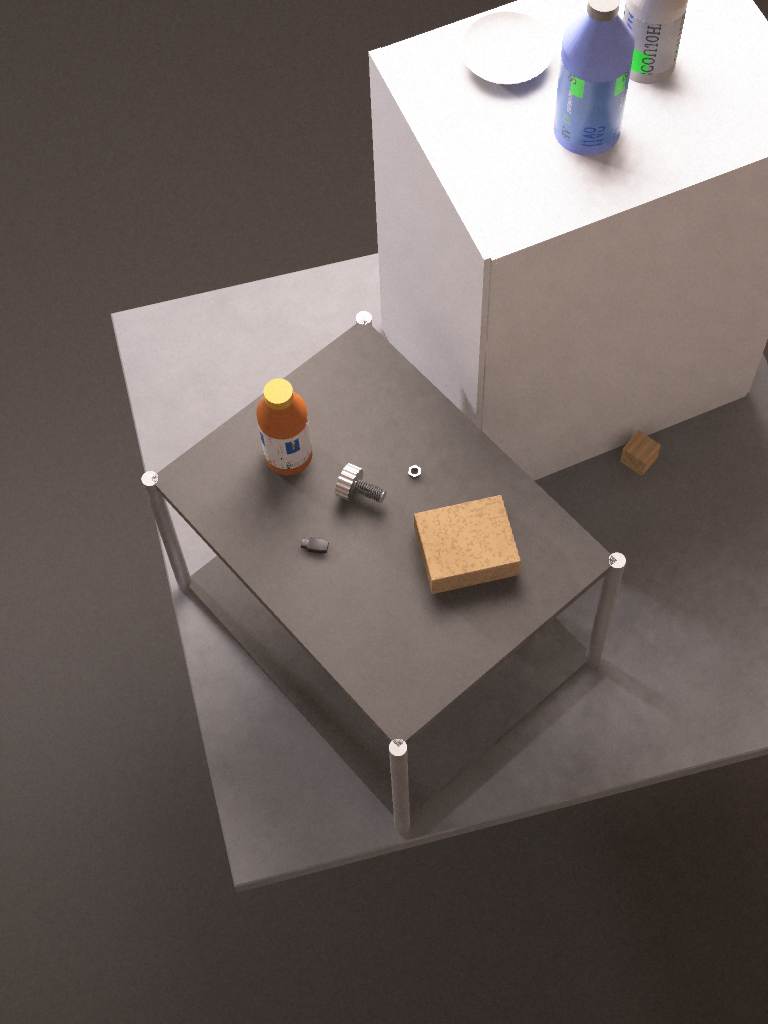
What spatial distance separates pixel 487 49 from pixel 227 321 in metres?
0.642

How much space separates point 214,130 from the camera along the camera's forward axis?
3561 millimetres

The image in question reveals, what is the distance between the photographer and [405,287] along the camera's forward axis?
2001 millimetres

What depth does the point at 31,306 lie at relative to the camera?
3.370 meters

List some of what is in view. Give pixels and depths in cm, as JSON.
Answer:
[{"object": "box", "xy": [467, 544], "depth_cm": 171.7}, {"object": "bottle", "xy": [284, 428], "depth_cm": 171.0}]

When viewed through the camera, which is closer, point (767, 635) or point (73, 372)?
point (767, 635)

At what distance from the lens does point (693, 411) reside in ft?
7.023

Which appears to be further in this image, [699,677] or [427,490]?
[699,677]

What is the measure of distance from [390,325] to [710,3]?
613 millimetres

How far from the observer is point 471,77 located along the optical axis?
1.725m

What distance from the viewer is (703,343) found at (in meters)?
1.979

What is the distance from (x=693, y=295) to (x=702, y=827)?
4.232ft

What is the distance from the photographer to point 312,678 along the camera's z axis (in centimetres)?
199.1

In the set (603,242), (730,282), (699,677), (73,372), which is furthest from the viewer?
(73,372)

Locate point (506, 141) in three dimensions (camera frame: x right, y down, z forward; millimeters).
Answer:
(127, -383, 1687)

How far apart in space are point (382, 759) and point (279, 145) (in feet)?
6.377

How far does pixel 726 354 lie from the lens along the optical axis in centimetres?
203.3

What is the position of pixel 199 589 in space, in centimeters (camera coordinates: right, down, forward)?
(-23.1, 9.7, 204.7)
